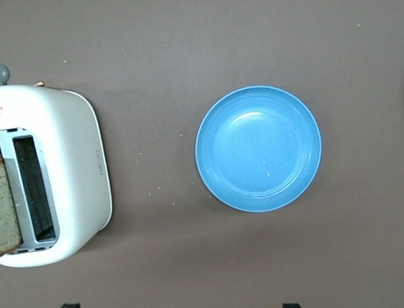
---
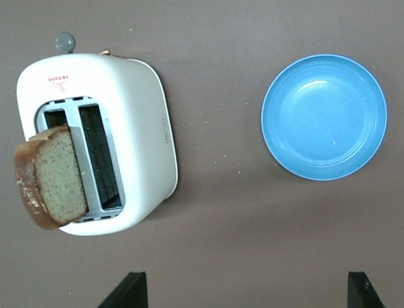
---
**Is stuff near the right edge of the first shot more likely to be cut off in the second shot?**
yes

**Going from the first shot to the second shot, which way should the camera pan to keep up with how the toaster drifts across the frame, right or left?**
right

